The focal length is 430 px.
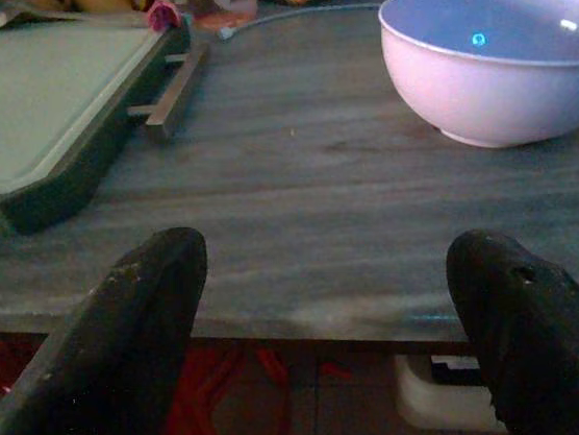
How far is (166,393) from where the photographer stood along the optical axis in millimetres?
73

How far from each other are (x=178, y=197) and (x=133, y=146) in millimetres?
64

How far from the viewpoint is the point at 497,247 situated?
84mm

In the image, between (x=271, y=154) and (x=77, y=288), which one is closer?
(x=77, y=288)

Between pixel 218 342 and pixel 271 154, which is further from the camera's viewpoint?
pixel 271 154

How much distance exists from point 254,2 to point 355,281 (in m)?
0.383

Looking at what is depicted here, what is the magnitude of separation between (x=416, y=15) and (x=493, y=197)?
128 mm

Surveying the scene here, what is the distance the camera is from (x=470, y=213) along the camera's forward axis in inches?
7.70

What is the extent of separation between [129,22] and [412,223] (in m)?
0.332

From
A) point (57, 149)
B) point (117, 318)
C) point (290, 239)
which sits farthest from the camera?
point (57, 149)

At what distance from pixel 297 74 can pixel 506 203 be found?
0.599 feet

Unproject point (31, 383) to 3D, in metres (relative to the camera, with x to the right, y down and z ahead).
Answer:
(-0.034, 0.022, 0.055)

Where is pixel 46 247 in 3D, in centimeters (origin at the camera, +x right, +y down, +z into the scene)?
(-11.1, 1.4, 19.3)

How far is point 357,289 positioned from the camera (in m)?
0.167

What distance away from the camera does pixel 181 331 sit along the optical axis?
8.2 cm

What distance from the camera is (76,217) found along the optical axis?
208 mm

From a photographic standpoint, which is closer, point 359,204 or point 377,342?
point 377,342

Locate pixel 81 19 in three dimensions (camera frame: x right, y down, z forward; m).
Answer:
(-0.192, -0.183, 0.395)

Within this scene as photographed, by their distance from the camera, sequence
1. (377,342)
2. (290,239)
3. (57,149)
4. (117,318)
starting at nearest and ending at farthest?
(117,318), (377,342), (290,239), (57,149)

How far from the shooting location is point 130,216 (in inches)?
8.10

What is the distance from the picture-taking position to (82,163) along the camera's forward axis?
0.717ft

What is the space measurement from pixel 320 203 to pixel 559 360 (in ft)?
0.496

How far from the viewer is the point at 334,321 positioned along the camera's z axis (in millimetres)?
163
